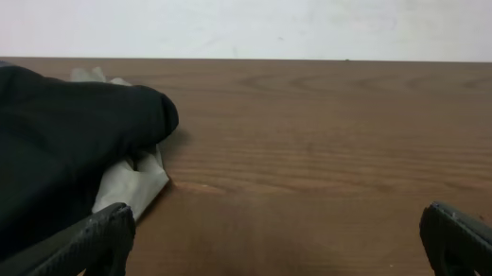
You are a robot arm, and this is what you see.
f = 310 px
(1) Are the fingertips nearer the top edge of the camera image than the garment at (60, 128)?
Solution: no
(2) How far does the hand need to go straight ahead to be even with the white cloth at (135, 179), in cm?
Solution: 14.1
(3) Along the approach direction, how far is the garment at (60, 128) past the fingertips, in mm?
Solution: 145
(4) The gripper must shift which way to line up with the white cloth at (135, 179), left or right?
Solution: left
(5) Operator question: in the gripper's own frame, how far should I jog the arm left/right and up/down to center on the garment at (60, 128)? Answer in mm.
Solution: left: 179, then down: 50
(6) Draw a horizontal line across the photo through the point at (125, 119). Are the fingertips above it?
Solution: no
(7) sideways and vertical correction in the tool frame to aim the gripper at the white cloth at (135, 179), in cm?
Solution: left: 12.5, then down: 9.9
